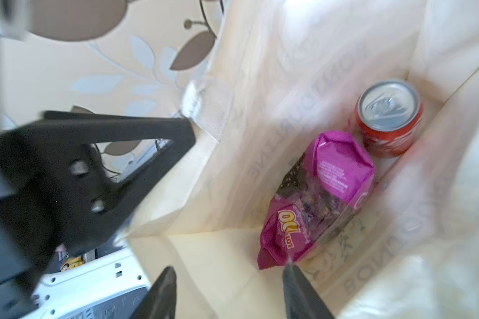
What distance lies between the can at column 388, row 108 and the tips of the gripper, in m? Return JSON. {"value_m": 0.239}
